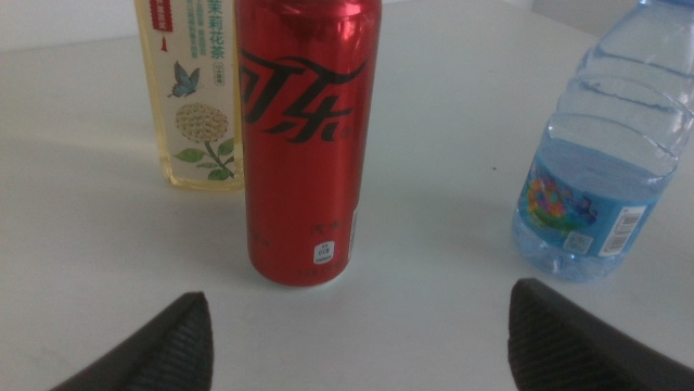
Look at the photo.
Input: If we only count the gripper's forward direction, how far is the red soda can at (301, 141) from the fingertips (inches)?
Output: 3.5 inches
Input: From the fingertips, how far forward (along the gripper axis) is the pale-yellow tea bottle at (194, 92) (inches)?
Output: 6.6 inches
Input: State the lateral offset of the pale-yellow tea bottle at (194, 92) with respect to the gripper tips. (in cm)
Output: left 8.6 centimetres
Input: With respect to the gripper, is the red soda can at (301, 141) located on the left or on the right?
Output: left
